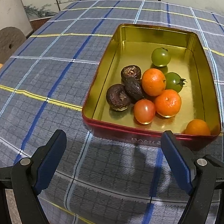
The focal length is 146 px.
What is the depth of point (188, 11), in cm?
45.8
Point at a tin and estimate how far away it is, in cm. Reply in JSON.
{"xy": [203, 64], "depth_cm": 22.3}
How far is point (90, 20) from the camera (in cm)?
43.9
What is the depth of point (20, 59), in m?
0.347
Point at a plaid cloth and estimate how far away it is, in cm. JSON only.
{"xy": [36, 78], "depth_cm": 28.8}
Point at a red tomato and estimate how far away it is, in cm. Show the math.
Position in the image: (144, 111)
Edges: (143, 99), (145, 124)
Apparent size = √((145 - 143)² + (124 - 99)²) = 25 px
True size ≈ 3.4 cm
Depth = focal length · true size / apparent size = 146 · 3.4 / 25 = 19.9 cm
